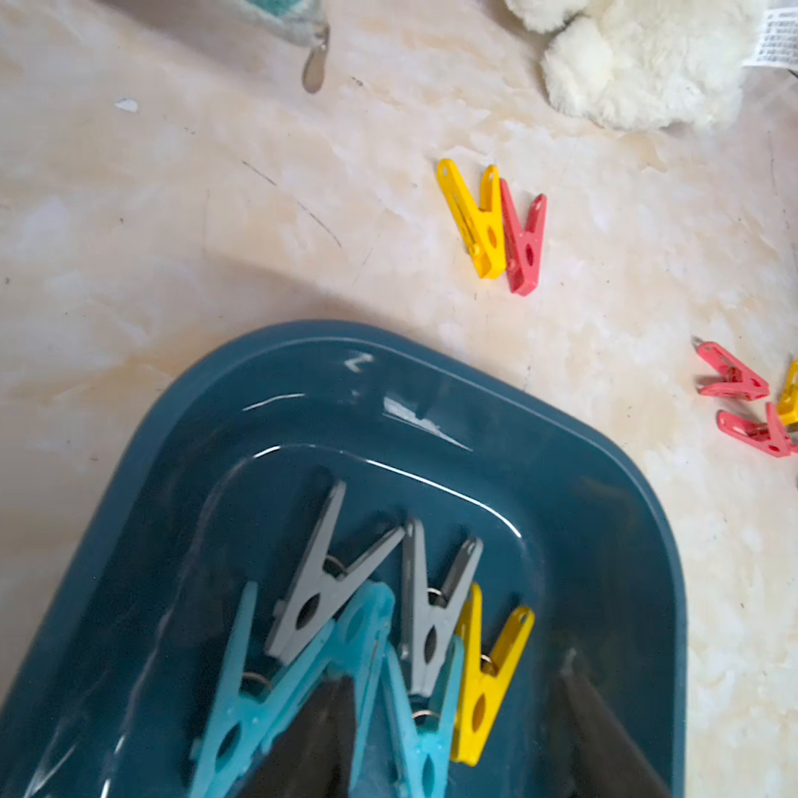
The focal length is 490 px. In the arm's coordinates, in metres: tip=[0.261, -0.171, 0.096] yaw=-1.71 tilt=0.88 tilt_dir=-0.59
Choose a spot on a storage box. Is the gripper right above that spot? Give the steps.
Storage box: pixel (611, 487)
Where the gripper would land: (350, 661)
Error right in the image: about 0.076 m
Error up in the image: about 0.051 m
Image right, in the arm's axes = (cos(yaw), sin(yaw)) = (cos(-1.71), sin(-1.71)) = (-0.139, -0.990)
Image up, in the arm's axes = (-sin(yaw), cos(yaw)) = (0.990, -0.139)
Move = error right * image right + error up * image up = 0.076 * (-0.139, -0.990) + 0.051 * (0.990, -0.139) = (0.040, -0.082) m
Target = tip + move = (0.261, -0.171) + (0.040, -0.082) = (0.301, -0.253) m
Length of the move = sqrt(0.040^2 + (-0.082)^2) = 0.091 m
Lined up (within 0.02 m)? 0.091 >= 0.02, so no
